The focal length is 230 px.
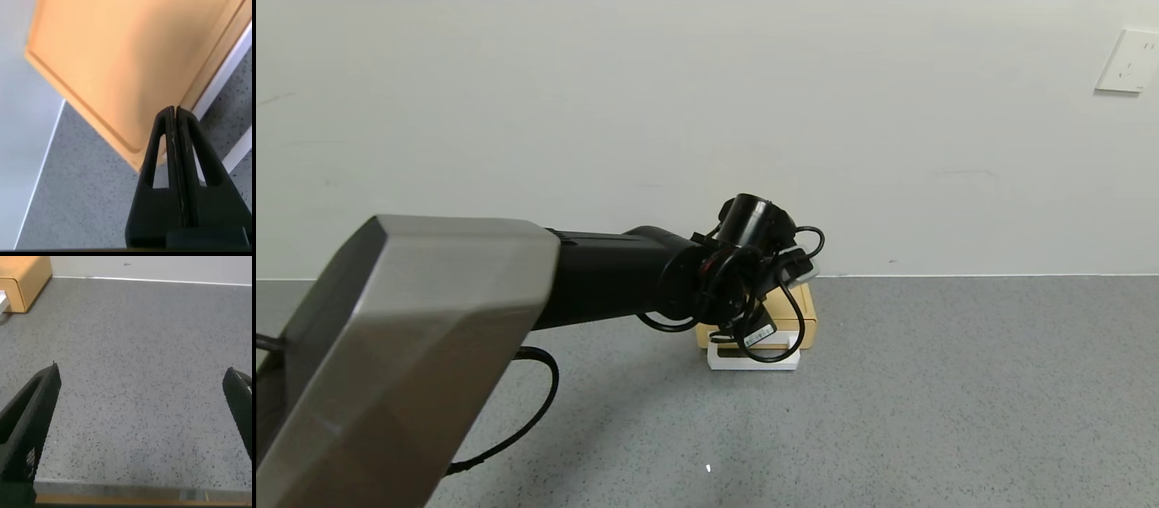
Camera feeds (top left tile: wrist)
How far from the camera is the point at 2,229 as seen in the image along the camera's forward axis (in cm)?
52.1

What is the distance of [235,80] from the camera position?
210 mm

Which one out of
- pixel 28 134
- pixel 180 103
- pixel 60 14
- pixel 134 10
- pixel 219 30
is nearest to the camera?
pixel 219 30

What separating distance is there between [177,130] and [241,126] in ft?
0.468

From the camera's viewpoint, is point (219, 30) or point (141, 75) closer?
point (219, 30)

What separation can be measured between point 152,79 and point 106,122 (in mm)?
69

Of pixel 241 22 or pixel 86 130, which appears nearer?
pixel 241 22

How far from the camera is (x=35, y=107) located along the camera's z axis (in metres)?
0.365

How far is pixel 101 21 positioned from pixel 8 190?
37.4cm

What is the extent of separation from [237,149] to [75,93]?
0.175 meters

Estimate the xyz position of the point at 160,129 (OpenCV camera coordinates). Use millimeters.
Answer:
(17, 2, 110)

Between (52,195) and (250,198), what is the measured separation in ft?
1.198

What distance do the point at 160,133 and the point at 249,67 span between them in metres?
0.147

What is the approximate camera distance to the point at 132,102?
0.675ft

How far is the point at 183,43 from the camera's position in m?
0.165

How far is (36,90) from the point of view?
347 mm

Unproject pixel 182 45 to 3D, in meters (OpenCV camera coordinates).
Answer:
(0.043, -0.060, 0.166)

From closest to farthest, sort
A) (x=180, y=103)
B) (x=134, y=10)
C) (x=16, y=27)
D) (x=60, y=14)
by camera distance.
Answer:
(x=180, y=103), (x=134, y=10), (x=60, y=14), (x=16, y=27)

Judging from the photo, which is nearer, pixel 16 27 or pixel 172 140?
pixel 172 140

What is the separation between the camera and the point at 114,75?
0.215 meters

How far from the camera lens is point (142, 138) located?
204mm

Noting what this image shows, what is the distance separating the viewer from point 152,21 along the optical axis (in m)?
0.181

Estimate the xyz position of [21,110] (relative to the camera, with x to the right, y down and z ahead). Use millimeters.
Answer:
(-150, -23, 353)
